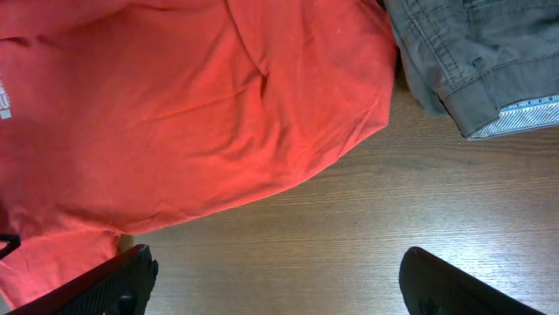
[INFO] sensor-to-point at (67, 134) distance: 359 mm
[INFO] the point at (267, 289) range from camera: 340 mm
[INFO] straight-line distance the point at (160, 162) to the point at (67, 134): 131 mm
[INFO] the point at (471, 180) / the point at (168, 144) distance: 340 mm
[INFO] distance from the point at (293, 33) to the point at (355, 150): 142 mm
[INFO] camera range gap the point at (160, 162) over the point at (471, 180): 49 mm
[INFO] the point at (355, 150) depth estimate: 309 mm
